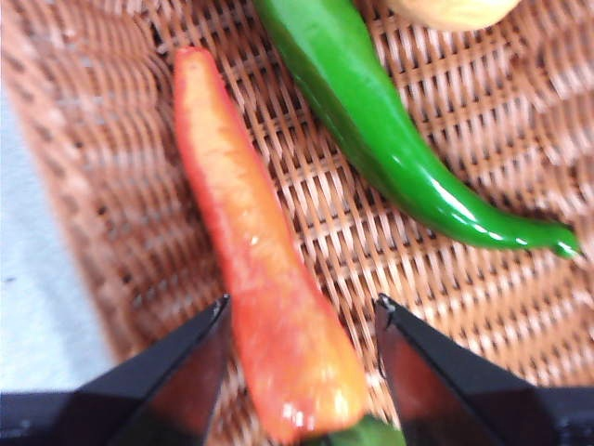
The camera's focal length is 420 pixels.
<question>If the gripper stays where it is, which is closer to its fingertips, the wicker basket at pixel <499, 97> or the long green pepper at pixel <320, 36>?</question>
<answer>The long green pepper.</answer>
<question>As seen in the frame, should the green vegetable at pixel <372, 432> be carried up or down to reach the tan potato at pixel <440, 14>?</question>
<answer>Up.</answer>
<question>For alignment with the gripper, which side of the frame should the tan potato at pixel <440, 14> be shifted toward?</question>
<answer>Left.</answer>
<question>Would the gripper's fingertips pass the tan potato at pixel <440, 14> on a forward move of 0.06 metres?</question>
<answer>Yep.</answer>
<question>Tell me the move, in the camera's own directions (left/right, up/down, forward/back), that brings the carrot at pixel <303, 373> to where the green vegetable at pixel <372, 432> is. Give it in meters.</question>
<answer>Right by 0.023 metres / down by 0.021 metres / forward by 0.005 metres.</answer>
